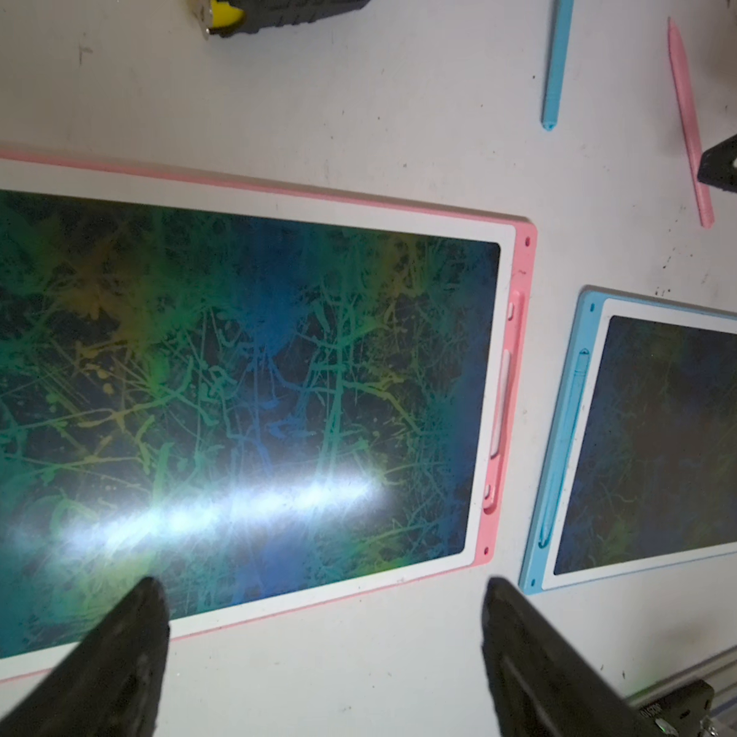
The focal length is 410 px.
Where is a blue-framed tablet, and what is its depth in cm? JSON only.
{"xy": [681, 382], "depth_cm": 29.4}
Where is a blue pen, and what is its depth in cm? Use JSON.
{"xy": [554, 72], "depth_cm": 21.0}
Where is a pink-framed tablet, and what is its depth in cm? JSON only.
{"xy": [186, 379], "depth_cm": 17.2}
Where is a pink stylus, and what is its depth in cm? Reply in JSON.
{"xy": [681, 75], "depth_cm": 24.4}
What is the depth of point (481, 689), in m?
0.28
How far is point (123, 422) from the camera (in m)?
0.17
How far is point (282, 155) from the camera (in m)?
0.17
